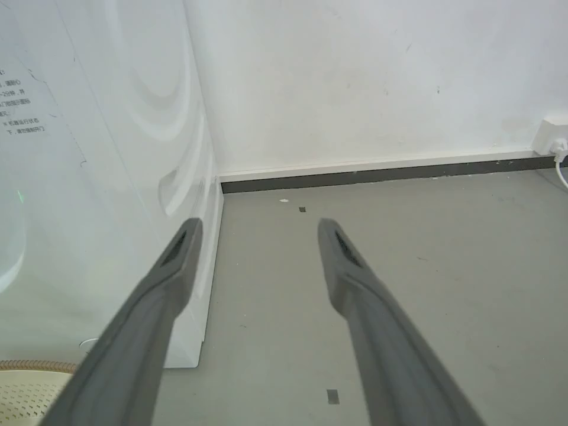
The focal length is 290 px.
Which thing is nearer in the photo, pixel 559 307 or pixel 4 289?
pixel 4 289

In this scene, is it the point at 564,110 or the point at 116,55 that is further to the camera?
the point at 564,110

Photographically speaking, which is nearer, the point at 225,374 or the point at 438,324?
the point at 225,374

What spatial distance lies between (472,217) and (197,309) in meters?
0.68

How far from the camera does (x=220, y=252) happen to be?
0.70 metres

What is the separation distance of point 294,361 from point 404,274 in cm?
29.6

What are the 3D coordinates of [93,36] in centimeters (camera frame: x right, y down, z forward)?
(-16.6, -15.4, 23.3)

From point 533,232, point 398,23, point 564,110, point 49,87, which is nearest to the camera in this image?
point 49,87

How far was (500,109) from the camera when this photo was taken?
2.522 ft

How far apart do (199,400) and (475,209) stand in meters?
0.76

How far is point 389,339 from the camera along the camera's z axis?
0.07m

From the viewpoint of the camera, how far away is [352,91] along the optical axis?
0.70 m

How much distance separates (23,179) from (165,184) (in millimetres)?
178

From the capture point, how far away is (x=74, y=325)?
0.37 metres

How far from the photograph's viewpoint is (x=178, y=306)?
0.266 feet

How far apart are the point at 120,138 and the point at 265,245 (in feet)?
1.57

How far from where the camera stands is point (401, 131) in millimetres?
783

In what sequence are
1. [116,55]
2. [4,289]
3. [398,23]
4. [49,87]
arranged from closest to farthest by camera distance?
[49,87], [116,55], [4,289], [398,23]

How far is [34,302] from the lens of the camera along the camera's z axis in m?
0.33

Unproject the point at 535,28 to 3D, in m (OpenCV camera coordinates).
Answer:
(0.544, -0.401, 0.651)

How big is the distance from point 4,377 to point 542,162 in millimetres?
1291

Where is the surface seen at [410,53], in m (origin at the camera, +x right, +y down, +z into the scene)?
(0.279, -0.353, 0.665)

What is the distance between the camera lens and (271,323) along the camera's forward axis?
560 mm
